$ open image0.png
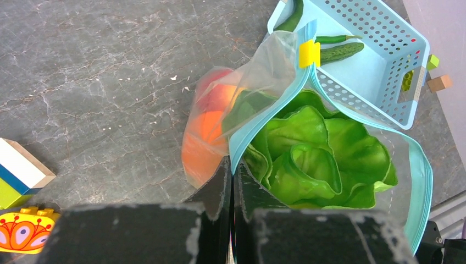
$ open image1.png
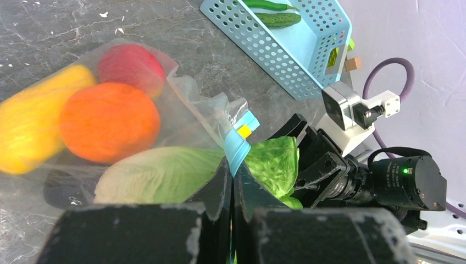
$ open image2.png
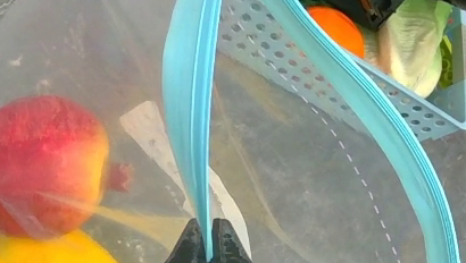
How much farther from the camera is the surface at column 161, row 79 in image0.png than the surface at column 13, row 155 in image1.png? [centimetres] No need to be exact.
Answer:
14
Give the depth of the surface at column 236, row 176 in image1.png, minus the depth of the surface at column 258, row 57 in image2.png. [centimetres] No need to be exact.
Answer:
-33
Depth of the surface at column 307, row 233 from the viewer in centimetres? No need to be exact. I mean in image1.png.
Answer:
3
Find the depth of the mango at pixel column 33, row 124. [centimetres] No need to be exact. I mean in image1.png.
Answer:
22
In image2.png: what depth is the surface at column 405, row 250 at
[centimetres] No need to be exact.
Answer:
47
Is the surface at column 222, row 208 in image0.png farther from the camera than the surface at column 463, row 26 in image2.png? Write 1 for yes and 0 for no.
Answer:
0
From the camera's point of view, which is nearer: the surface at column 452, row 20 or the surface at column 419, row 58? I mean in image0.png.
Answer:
surface at column 419, row 58
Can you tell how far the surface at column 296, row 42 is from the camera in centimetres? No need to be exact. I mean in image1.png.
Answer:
53
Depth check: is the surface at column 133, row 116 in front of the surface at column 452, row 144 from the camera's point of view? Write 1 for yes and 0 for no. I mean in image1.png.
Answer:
1
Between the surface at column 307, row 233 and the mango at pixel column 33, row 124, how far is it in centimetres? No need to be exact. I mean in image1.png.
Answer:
28
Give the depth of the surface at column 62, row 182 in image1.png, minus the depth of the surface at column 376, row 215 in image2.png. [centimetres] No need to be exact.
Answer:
-21
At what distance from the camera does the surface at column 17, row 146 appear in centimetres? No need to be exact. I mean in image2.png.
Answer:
24
